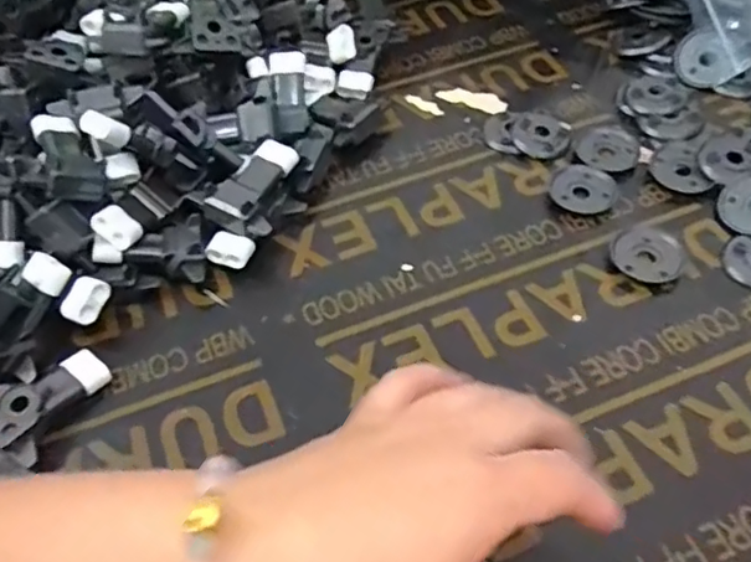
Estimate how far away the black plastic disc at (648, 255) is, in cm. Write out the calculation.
Opposite edges: (608, 256), (686, 256)
Real span ≈ 4.7 cm
Apparent span = 686 - 608 = 78 px
Focal length ≈ 710 px
Depth = focal length * real span / apparent span = 710 * 4.7 / 78 = 42.8 cm
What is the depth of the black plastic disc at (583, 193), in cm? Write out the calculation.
Opposite edges: (547, 190), (618, 189)
Real span ≈ 4.6 cm
Apparent span = sqrt((618 - 547)^2 + (190 - 189)^2) = 71 px
Depth = focal length * real span / apparent span = 710 * 4.6 / 71 = 46.0 cm
